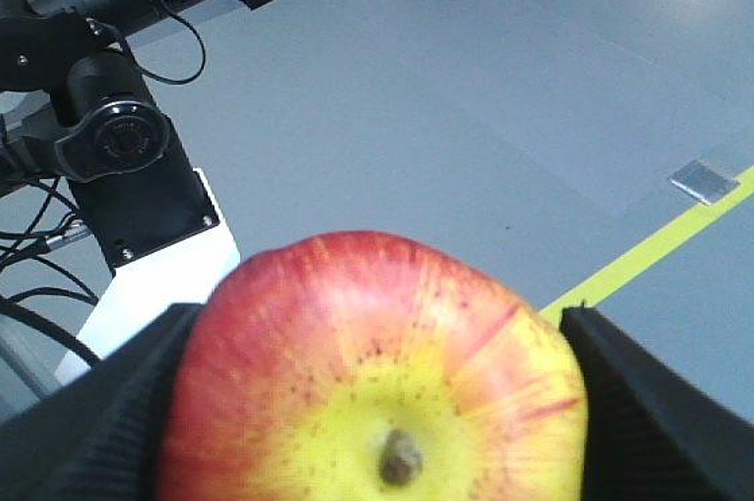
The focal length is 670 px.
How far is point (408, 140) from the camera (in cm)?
185.1
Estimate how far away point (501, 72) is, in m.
2.04
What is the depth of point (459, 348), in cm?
9.9
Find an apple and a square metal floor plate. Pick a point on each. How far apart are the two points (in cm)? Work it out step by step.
Apple: at (367, 385), depth ~ 9.5 cm
Square metal floor plate: at (698, 179), depth ~ 163.3 cm
Difference in the image plane ~ 75.4 cm
Depth difference = 163.3 - 9.5 = 153.8 cm
Distance = sqrt(difference in the image plane**2 + depth difference**2) = sqrt(75.4**2 + 153.8**2) = 171.3 cm
